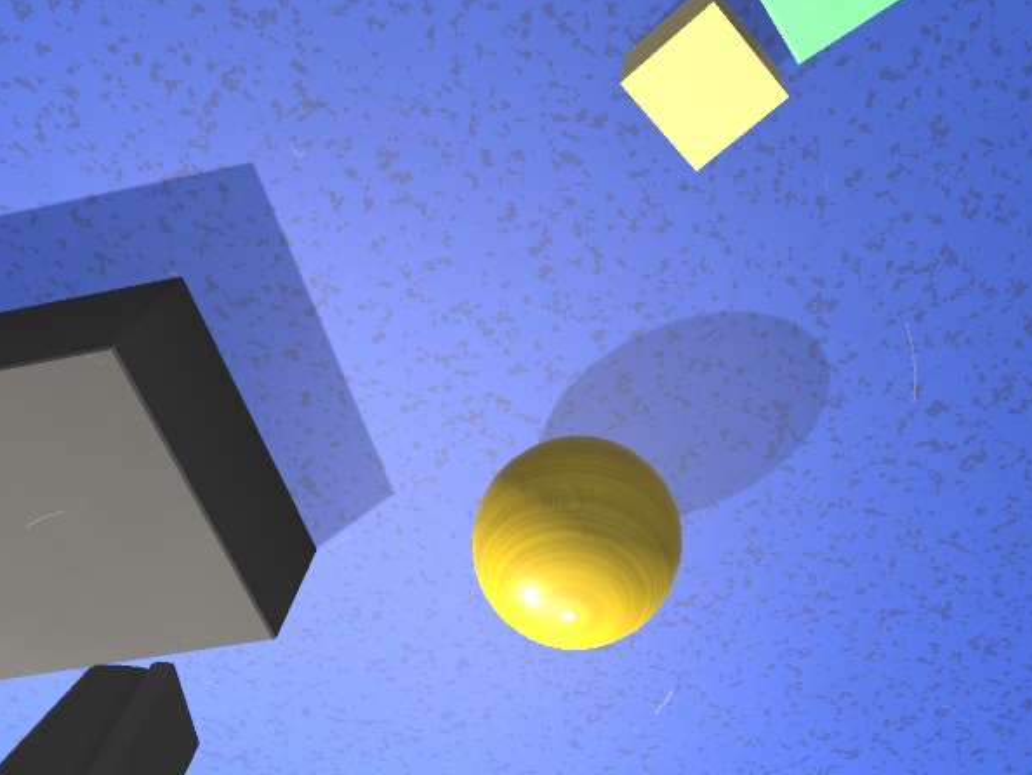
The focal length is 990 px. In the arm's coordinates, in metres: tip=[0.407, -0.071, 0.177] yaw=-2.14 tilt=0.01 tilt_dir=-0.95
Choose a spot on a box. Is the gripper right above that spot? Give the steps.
Box: at (89, 492)
Where the gripper would land: (652, 102)
Gap right in the image ≈ -0.164 m
Gap up in the image ≈ -0.110 m
Image right, in the arm's axes = (cos(yaw), sin(yaw)) = (cos(-2.14), sin(-2.14)) = (-0.539, -0.842)
Image up, in the arm's axes = (-sin(yaw), cos(yaw)) = (0.842, -0.539)
Move = gap right · image right + gap up · image up = -0.164 · (-0.539, -0.842) + (-0.110) · (0.842, -0.539) = (-0.004, 0.197) m
Target = tip + move = (0.407, -0.071) + (-0.004, 0.197) = (0.403, 0.126) m
Length of the move = √((-0.004)² + 0.197²) = 0.197 m
Lined up (within 0.02 m)? 0.197 ≥ 0.02, so no
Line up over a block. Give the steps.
Block: at (702, 77)
Where the gripper would land: (652, 102)
Gap right in the image ≈ 0.013 m
Gap up in the image ≈ 0.015 m
Image right, in the arm's axes = (cos(yaw), sin(yaw)) = (cos(-2.14), sin(-2.14)) = (-0.539, -0.842)
Image up, in the arm's axes = (-sin(yaw), cos(yaw)) = (0.842, -0.539)
Move = gap right · image right + gap up · image up = 0.013 · (-0.539, -0.842) + 0.015 · (0.842, -0.539) = (0.006, -0.019) m
Target = tip + move = (0.407, -0.071) + (0.006, -0.019) = (0.413, -0.090) m
Length of the move = √(0.006² + (-0.019)²) = 0.01992 m
Lined up to begin with (within 0.02 m)? 0.01992 < 0.02, so yes
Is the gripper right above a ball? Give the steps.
Ball: at (577, 543)
Where the gripper would land: (652, 102)
Gap right in the image ≈ -0.017 m
Gap up in the image ≈ -0.111 m
Image right, in the arm's axes = (cos(yaw), sin(yaw)) = (cos(-2.14), sin(-2.14)) = (-0.539, -0.842)
Image up, in the arm's axes = (-sin(yaw), cos(yaw)) = (0.842, -0.539)
Move = gap right · image right + gap up · image up = -0.017 · (-0.539, -0.842) + (-0.111) · (0.842, -0.539) = (-0.084, 0.074) m
Target = tip + move = (0.407, -0.071) + (-0.084, 0.074) = (0.323, 0.003) m
Length of the move = √((-0.084)² + 0.074²) = 0.112 m
Lined up (within 0.02 m)? 0.112 ≥ 0.02, so no
